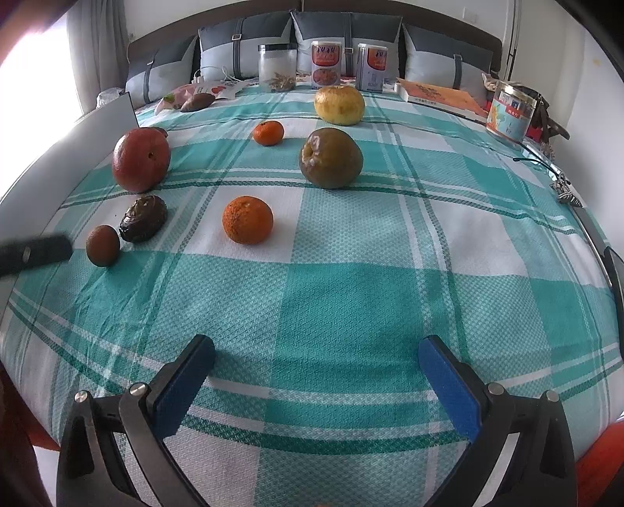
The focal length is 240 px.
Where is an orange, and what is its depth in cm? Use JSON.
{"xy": [247, 220], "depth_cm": 13.4}
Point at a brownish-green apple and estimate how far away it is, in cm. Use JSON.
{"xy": [330, 157], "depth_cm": 15.5}
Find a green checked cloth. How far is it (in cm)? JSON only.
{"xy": [351, 281], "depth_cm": 13.1}
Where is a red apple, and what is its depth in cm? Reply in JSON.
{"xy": [141, 160], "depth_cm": 16.1}
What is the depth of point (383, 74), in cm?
38.1
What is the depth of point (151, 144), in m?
0.166
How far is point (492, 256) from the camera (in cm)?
14.3
